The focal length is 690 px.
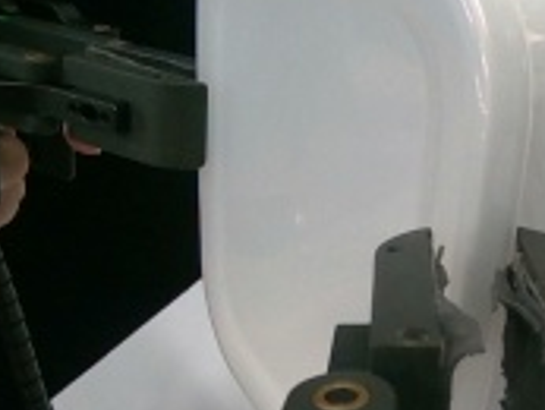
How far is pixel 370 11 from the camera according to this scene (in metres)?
0.12

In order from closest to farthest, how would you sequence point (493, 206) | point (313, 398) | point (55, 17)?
point (313, 398) → point (493, 206) → point (55, 17)

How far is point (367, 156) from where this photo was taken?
140mm

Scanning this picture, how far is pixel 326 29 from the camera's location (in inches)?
5.69

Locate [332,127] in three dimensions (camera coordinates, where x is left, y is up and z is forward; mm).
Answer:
(-14, 17, 154)

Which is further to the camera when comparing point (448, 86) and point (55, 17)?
point (55, 17)

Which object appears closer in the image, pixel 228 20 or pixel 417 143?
pixel 417 143

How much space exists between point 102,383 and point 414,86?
47.0 cm

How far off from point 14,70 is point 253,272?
0.08 m

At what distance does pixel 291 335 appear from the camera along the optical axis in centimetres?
18.7

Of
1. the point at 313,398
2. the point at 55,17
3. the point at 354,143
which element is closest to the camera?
the point at 313,398

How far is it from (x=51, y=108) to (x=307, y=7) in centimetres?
8.2

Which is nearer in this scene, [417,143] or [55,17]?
[417,143]

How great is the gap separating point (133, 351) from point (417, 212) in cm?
45.3

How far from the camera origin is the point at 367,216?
14.6 centimetres

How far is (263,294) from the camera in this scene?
196 mm

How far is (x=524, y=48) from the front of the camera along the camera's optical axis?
0.325ft

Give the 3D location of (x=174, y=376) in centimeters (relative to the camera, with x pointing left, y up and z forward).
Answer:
(6.6, -12.1, 49.7)

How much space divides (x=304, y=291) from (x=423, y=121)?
7.6 centimetres

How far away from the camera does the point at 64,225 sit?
128.1 cm

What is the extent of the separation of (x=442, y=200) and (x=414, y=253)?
0.058 feet

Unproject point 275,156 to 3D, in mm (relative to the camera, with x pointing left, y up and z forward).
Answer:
(-2, 12, 179)

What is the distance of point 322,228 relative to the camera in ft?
0.55
